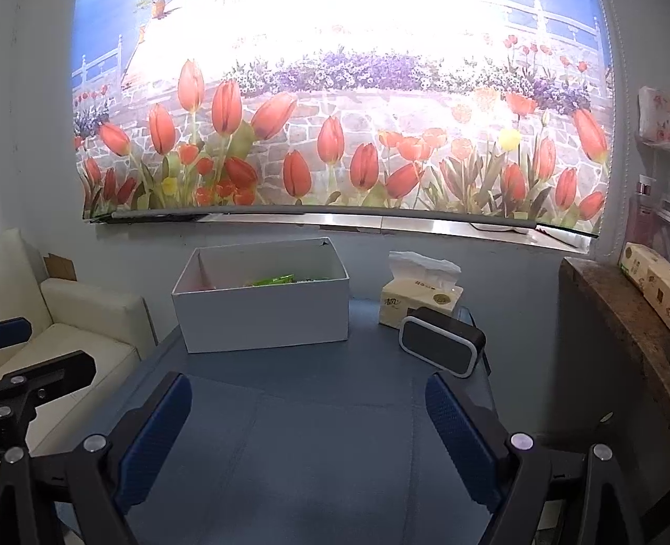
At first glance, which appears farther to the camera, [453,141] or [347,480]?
[453,141]

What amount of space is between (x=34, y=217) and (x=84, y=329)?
568 millimetres

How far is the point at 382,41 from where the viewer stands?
514mm

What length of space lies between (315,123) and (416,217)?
28.4 centimetres

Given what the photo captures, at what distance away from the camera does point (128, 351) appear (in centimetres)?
89.1

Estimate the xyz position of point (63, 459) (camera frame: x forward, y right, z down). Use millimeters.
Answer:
(51, -71, 50)

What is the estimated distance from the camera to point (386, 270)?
2.452 feet

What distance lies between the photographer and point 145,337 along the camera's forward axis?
0.962 metres

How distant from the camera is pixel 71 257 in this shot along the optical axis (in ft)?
3.145

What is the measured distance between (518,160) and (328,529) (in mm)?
704

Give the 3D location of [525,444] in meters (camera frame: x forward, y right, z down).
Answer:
(0.069, 0.055, 0.047)

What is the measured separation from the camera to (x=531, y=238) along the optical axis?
702mm

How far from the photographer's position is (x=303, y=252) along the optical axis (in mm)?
683

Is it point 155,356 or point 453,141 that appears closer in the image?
point 155,356

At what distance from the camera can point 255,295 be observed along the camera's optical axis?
19.07 inches

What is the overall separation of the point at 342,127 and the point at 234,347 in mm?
470

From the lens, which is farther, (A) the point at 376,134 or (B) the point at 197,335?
(A) the point at 376,134

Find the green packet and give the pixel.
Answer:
(273,281)
